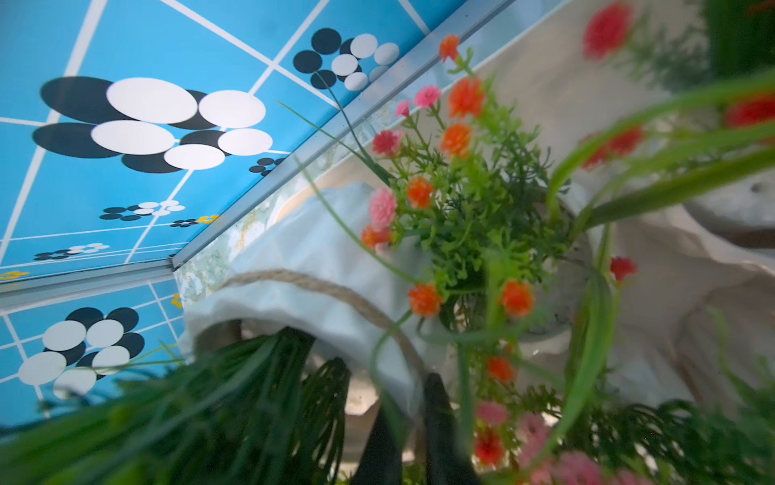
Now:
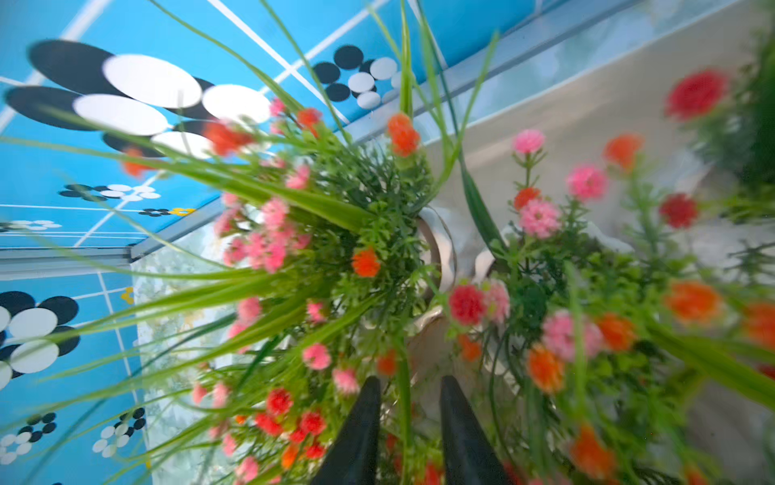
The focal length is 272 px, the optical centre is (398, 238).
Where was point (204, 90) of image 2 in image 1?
[198, 100]
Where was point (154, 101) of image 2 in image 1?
[157, 119]
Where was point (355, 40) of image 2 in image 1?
[329, 22]
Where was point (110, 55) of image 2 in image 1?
[110, 83]
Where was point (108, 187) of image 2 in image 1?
[139, 206]
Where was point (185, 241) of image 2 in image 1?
[214, 246]
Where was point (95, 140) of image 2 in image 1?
[117, 164]
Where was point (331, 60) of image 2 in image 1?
[309, 47]
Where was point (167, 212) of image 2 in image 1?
[195, 222]
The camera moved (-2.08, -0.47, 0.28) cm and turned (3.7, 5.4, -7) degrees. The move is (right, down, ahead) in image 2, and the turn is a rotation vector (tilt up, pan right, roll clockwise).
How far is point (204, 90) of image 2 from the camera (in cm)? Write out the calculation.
In image 1: (198, 100)
Lens distortion: small, but non-square pixels can throw off triangulation
Estimated depth ≈ 22.0 cm
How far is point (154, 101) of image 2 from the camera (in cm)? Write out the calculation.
In image 1: (157, 119)
Lens distortion: small, but non-square pixels can throw off triangulation
Estimated depth ≈ 22.1 cm
